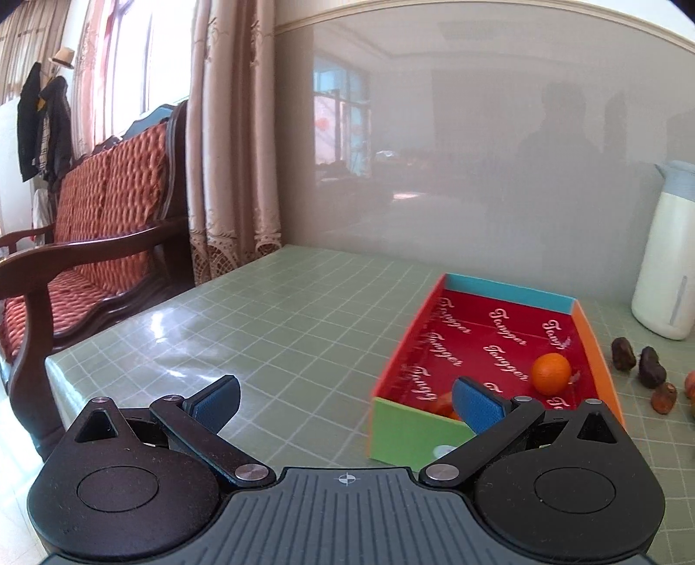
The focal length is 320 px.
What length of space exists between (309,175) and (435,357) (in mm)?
516

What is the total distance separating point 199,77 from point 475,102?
0.56m

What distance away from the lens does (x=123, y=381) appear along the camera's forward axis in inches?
9.99

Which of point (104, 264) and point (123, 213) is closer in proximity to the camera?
point (123, 213)

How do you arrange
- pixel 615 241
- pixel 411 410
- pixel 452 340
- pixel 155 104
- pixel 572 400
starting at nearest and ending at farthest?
pixel 411 410
pixel 572 400
pixel 452 340
pixel 615 241
pixel 155 104

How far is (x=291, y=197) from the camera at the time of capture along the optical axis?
0.71 metres

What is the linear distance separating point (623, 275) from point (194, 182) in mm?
864

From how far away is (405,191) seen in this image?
0.58 meters

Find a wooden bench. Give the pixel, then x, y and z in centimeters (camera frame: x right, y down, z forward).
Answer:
[87, 244], at (-51.7, -11.2, 48.6)

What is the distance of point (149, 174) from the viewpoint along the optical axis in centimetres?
70.4

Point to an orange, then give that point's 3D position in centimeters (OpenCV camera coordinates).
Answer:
[551,374], at (17.8, 6.4, 23.8)

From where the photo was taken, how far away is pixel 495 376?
10.96 inches

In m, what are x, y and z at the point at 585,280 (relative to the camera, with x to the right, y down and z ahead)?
(0.425, -0.035, 0.465)

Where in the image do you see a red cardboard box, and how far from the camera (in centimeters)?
(461, 322), 37.5 centimeters

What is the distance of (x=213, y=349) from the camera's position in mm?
319

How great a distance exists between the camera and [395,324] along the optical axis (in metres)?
0.38

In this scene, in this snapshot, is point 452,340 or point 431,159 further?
point 431,159

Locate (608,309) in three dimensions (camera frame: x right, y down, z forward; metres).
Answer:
(0.427, 0.015, 0.405)

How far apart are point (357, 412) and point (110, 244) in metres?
0.61

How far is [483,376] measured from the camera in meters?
0.28
